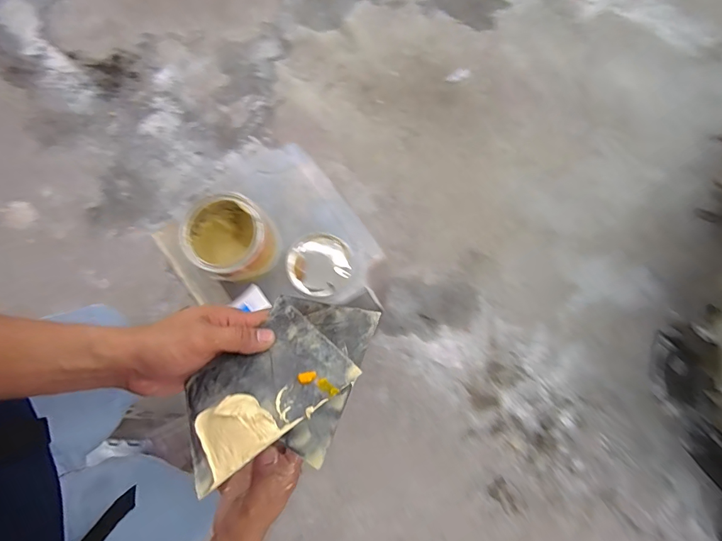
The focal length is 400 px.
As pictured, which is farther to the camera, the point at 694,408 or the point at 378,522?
the point at 378,522

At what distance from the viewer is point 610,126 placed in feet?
5.202

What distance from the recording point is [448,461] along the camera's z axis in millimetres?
1261

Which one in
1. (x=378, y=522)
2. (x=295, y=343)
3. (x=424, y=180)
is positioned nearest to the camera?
(x=295, y=343)

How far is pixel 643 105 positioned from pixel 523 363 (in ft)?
3.834

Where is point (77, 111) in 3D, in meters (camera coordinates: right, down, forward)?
(-1.038, -0.584, 1.476)

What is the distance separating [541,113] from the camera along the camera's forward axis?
1594mm

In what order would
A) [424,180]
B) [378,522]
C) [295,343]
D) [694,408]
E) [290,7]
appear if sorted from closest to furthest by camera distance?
[295,343] < [694,408] < [378,522] < [424,180] < [290,7]

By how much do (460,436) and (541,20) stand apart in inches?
67.01

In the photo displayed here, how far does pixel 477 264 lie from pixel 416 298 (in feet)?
0.780

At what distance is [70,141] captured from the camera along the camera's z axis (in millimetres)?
1498

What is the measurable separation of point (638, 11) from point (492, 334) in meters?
1.618

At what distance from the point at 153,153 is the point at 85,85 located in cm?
37.1

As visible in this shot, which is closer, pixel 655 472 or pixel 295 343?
pixel 295 343

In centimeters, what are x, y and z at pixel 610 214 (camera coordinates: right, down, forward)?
(94.3, -21.2, 152.0)

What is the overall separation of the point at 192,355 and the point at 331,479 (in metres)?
1.080

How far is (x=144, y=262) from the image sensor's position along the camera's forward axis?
1.390m

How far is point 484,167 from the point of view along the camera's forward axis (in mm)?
1390

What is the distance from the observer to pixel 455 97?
1.542m

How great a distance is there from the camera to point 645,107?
1.608 metres

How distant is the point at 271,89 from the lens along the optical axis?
60.34 inches

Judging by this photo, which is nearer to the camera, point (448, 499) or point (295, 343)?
point (295, 343)

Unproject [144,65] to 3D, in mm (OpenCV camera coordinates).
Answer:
(-809, -769, 1510)
